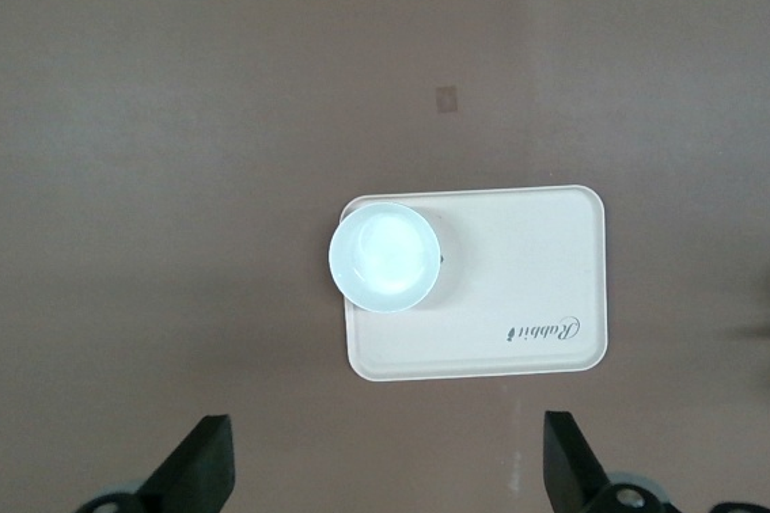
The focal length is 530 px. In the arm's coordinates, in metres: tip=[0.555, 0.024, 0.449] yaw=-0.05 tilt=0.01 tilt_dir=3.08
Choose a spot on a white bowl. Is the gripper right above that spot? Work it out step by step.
White bowl: pixel (385, 249)
Where the gripper would land: (420, 246)
Error right in the picture ≈ -0.040 m
Error up in the picture ≈ -0.003 m
Picture right, in the arm's axes = (cos(yaw), sin(yaw)) = (cos(-0.05), sin(-0.05)) = (0.999, -0.050)
Picture up, in the arm's axes = (-sin(yaw), cos(yaw)) = (0.050, 0.999)
Move = error right × picture right + error up × picture up = -0.040 × (0.999, -0.050) + (-0.003) × (0.050, 0.999) = (-0.040, -0.001) m
New position = tip + move = (0.555, 0.024) + (-0.040, -0.001) = (0.515, 0.023) m
Length of the move = √((-0.040)² + (-0.001)²) = 0.040 m
Lined up (within 0.02 m)? 0.040 ≥ 0.02, so no
